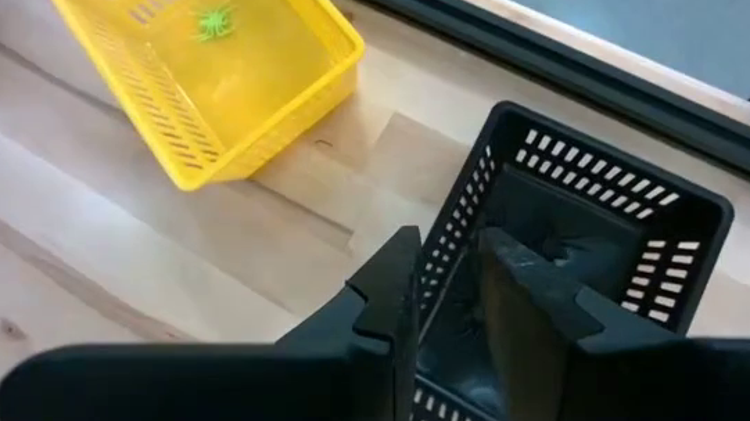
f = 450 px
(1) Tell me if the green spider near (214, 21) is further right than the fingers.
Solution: no
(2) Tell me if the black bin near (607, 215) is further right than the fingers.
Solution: yes
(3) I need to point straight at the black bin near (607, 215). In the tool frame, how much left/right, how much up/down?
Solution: Go 9.3 centimeters right and 5.0 centimeters down.
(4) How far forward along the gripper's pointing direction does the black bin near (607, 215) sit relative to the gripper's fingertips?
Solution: 12.5 centimeters ahead.
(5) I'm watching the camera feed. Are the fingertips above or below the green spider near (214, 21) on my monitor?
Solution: In the camera image, the fingertips are below the green spider near (214, 21).
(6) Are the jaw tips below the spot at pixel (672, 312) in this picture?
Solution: No.
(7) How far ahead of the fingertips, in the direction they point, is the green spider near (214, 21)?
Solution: Something like 20.9 centimeters.
